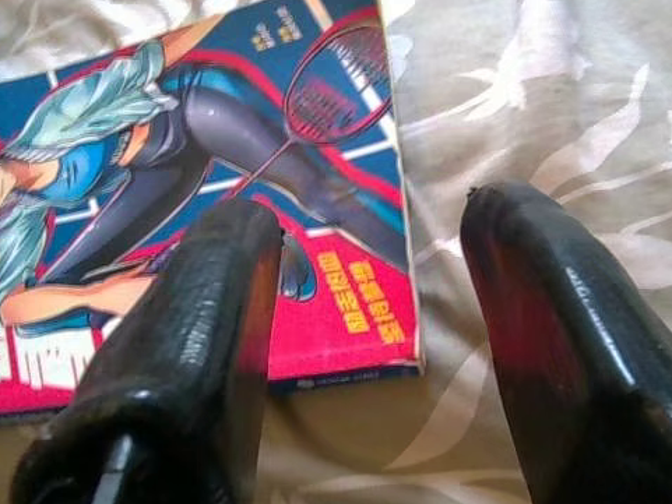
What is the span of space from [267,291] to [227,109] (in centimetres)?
14.3

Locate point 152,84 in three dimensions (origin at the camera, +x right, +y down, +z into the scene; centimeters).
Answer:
(-7.4, -6.7, 23.1)

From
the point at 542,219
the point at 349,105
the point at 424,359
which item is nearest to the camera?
the point at 542,219

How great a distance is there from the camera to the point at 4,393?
18.7 cm

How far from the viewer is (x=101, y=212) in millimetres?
211

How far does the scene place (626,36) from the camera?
0.643 ft

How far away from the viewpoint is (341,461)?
172 mm

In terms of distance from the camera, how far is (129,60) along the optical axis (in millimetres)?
240

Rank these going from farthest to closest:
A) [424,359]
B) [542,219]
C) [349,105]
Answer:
[349,105], [424,359], [542,219]

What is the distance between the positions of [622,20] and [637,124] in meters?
0.046

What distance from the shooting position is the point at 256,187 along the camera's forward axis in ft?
0.639

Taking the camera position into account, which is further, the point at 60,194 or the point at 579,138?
the point at 60,194

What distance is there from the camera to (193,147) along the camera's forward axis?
21.2cm

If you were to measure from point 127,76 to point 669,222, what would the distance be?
0.211 m

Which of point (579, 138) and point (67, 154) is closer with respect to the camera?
point (579, 138)

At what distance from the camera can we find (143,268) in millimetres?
195

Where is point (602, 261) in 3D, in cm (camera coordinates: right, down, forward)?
(3.3, 0.1, 6.6)

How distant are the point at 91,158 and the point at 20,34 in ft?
0.372

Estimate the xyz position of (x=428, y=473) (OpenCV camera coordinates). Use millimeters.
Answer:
(29, 70, 170)

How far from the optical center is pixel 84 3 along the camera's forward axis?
28.5 centimetres

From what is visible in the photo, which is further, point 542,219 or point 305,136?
point 305,136

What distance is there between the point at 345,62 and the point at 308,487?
147mm

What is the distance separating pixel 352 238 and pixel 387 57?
6.9 centimetres
